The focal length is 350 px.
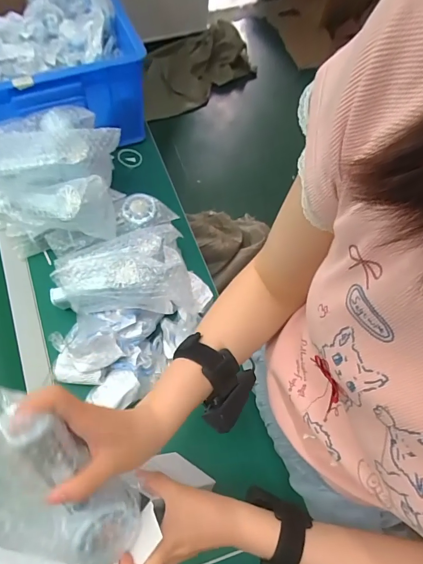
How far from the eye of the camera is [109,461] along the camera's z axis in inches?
9.28

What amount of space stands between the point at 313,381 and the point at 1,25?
83.0 cm

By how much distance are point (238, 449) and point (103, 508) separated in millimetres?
276

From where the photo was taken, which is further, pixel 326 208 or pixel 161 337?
pixel 161 337

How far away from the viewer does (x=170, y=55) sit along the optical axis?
6.737 feet

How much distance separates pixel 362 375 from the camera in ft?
0.71

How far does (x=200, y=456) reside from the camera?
473 millimetres

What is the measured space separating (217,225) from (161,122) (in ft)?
2.72

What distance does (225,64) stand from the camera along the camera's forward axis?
2.17 m

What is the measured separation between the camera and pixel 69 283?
19.66 inches

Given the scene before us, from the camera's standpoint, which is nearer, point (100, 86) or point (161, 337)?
point (161, 337)

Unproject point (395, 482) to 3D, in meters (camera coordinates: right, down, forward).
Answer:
(0.109, 0.121, 0.206)

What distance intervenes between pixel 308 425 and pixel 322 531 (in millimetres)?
100

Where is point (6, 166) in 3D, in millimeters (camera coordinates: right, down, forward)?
(-303, -165, 518)

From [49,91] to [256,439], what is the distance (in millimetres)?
627

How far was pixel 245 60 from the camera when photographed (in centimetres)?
224.0

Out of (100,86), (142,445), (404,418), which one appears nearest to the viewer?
(404,418)

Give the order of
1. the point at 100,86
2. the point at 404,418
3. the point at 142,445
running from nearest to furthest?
the point at 404,418 → the point at 142,445 → the point at 100,86

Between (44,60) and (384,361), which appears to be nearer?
(384,361)

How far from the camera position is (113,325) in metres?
0.51

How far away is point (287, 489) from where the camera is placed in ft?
1.49

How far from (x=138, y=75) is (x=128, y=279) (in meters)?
0.39

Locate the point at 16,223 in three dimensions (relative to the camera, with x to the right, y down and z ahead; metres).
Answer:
(-0.318, -0.091, 0.557)
